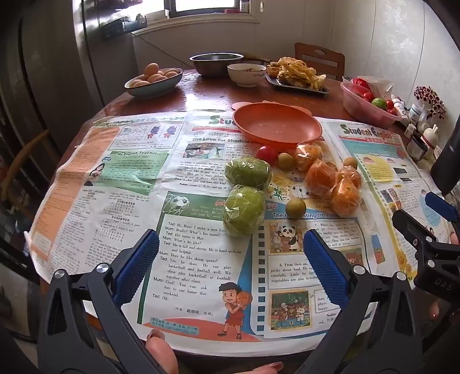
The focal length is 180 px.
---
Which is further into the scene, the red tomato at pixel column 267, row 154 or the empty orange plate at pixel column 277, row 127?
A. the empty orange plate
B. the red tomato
A.
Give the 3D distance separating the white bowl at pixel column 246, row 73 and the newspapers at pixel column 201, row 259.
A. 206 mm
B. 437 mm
B.
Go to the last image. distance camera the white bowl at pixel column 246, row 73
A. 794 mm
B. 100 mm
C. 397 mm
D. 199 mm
C.
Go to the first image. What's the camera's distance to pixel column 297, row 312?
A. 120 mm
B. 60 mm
A.
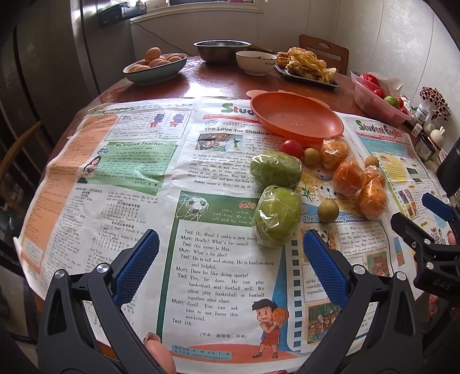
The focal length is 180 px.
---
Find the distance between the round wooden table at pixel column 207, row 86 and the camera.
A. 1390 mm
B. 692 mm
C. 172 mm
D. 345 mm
D.
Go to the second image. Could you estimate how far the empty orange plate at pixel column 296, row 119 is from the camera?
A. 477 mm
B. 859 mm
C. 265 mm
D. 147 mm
C.
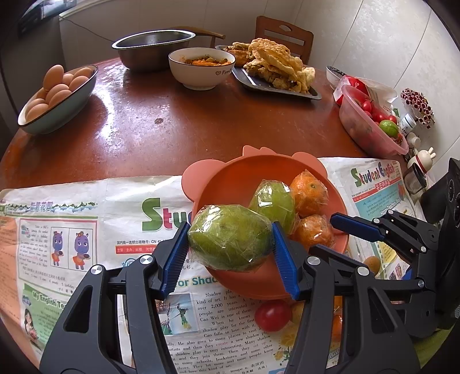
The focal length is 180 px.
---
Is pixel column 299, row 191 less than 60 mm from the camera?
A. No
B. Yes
A.
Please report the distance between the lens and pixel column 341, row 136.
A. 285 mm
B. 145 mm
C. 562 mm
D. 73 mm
A.
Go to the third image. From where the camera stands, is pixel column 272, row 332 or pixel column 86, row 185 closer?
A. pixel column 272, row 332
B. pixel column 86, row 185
A.
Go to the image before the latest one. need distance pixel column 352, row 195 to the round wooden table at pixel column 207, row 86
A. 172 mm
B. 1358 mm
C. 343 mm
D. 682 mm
C.
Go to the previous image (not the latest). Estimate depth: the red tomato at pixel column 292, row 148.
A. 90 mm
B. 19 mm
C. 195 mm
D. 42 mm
C.
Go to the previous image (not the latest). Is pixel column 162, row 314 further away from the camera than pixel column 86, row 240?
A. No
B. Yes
A.
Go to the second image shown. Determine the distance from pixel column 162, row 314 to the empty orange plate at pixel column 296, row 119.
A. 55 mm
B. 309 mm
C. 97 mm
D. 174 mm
B.
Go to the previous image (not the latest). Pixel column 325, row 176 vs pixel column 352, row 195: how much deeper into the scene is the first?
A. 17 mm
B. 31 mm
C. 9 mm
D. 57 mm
B.
